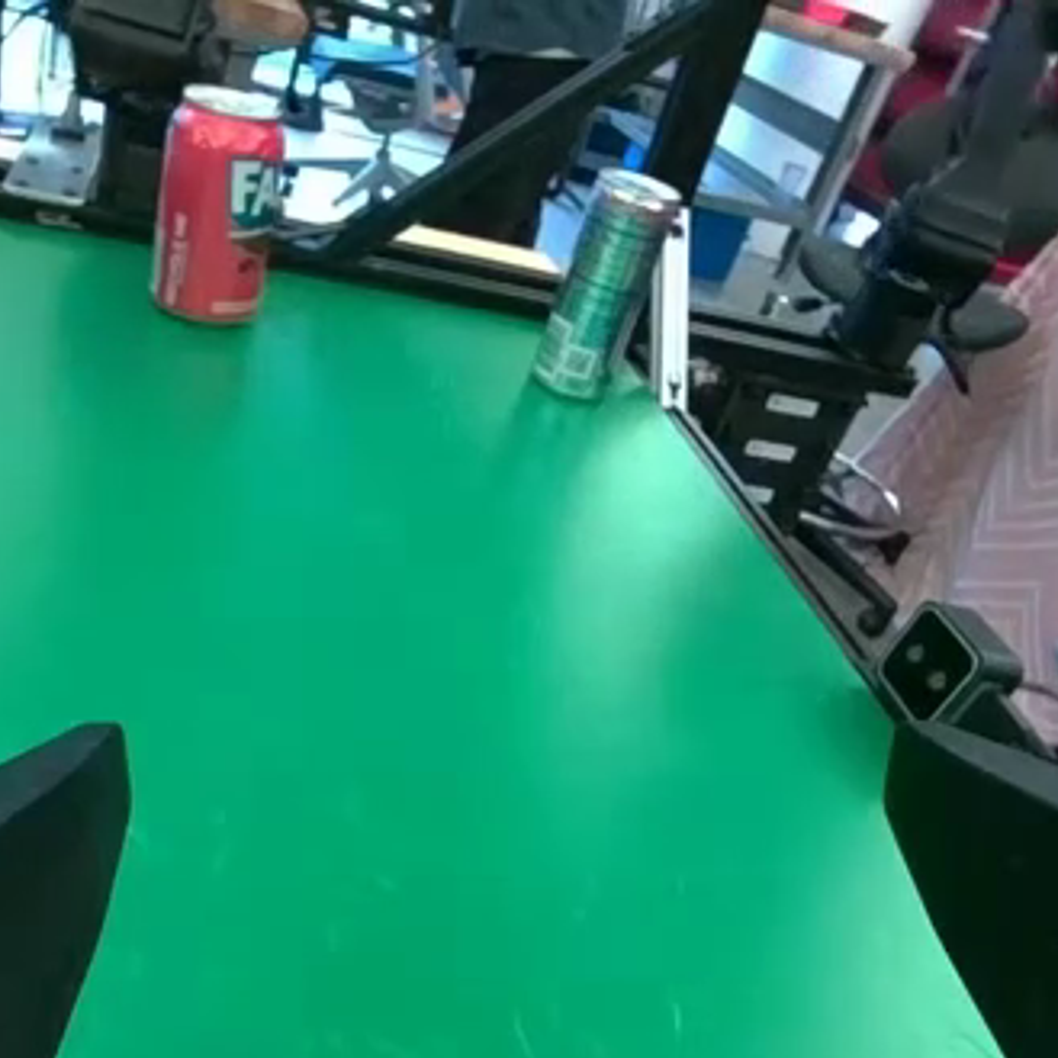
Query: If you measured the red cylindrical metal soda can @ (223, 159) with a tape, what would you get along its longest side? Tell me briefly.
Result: Probably 4.9 inches.
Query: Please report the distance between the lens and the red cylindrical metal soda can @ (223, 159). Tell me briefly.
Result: Around 22.3 inches.
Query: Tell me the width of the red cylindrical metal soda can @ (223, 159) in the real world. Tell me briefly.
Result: Around 2.6 inches across.
